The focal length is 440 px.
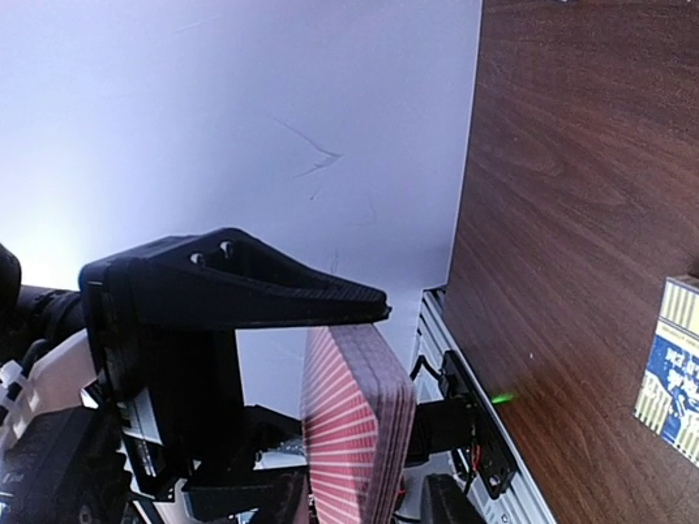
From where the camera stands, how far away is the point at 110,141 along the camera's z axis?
1.545 ft

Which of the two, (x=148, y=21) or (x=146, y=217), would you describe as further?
(x=146, y=217)

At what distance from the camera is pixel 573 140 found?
303 millimetres

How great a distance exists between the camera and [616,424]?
263mm

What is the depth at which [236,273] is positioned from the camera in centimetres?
16.7

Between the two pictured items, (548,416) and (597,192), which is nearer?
(597,192)

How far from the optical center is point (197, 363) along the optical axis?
16.7cm

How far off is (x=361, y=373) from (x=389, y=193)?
1.559 feet

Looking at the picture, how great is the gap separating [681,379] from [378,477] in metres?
0.195

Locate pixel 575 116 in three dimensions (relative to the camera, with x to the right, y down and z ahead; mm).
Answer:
(172, -111, 295)

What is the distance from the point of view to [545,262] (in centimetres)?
35.4

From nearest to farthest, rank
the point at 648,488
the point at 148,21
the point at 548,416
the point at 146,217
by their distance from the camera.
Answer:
1. the point at 648,488
2. the point at 548,416
3. the point at 148,21
4. the point at 146,217

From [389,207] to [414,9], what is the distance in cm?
25.4

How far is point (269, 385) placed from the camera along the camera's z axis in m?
0.696

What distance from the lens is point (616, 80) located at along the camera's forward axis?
0.803 feet

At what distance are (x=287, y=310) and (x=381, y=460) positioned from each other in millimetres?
55

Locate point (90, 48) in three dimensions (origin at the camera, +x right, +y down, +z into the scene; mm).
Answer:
(-299, -244, 409)

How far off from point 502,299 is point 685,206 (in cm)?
24.1

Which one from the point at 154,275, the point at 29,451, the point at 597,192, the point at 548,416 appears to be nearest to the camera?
the point at 29,451

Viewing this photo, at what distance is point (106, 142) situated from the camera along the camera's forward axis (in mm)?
470

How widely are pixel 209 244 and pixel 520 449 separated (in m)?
0.378

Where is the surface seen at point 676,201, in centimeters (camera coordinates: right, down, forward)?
(19.2, -3.6, 20.9)

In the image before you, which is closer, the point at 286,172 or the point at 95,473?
the point at 95,473
